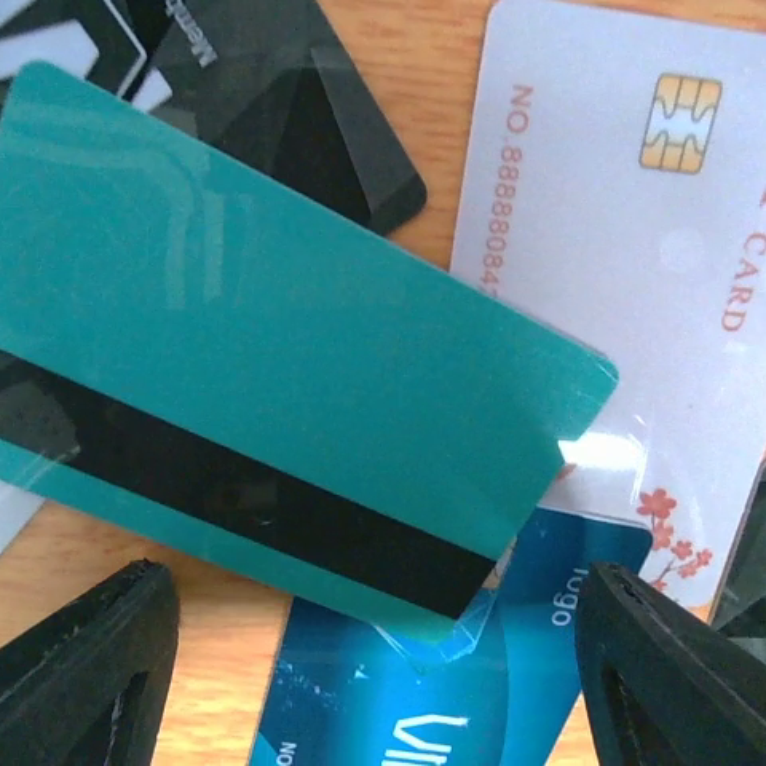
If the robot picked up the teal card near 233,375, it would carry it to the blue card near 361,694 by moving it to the right in the frame.
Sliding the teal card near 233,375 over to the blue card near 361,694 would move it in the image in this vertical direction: down.
